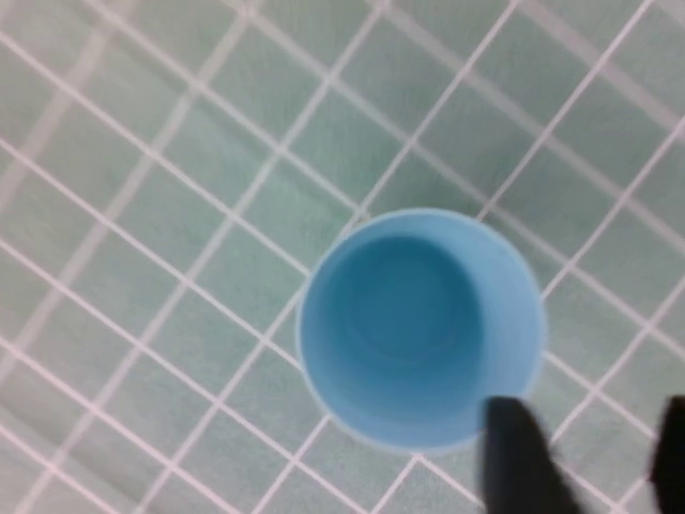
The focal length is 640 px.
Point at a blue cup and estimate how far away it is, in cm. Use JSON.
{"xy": [421, 326], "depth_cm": 31.3}
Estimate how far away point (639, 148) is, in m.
0.308
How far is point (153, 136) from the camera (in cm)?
31.5
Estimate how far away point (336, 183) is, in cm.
31.4
